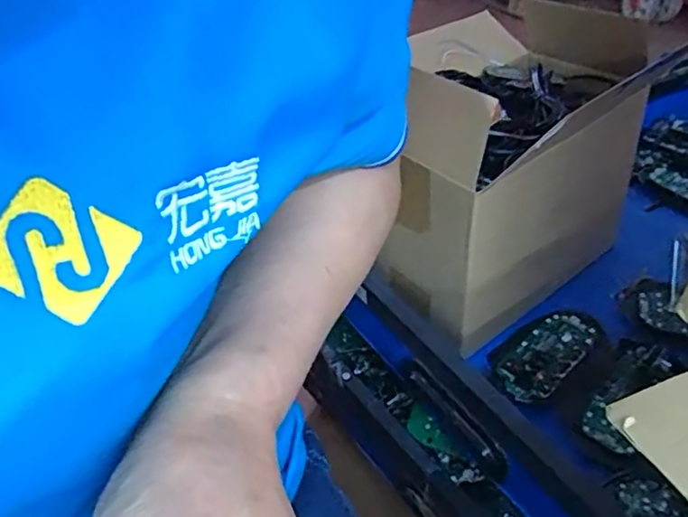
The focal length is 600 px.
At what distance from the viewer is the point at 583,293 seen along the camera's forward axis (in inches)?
21.78

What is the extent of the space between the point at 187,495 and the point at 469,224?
1.012 ft

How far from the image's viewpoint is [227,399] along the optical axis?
175mm

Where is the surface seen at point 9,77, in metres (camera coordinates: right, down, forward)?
(-0.069, -0.037, 0.124)

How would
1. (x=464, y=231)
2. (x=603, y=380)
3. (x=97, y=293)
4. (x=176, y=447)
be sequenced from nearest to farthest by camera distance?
(x=97, y=293) < (x=176, y=447) < (x=464, y=231) < (x=603, y=380)

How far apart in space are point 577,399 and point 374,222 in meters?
0.27

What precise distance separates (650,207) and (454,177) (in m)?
0.39

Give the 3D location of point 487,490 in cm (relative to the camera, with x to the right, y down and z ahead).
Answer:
(11.4, 18.4, 47.9)

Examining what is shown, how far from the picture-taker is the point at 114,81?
12.5 cm

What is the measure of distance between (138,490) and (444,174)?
12.23 inches

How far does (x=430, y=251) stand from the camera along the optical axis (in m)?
0.47

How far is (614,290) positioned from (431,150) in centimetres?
25.8

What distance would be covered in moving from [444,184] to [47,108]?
32.2 centimetres

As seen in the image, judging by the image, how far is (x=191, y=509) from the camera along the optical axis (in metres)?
0.14

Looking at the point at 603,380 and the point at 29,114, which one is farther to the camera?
the point at 603,380

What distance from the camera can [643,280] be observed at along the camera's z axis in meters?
0.56

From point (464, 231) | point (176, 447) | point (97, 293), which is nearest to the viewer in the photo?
point (97, 293)

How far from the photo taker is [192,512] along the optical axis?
142mm

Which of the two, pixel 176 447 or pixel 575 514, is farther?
pixel 575 514

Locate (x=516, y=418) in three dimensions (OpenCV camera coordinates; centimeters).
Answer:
(10.7, 9.9, 37.4)

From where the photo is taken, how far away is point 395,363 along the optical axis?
48.9cm

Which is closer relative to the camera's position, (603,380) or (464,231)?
(464,231)

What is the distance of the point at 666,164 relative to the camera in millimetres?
733
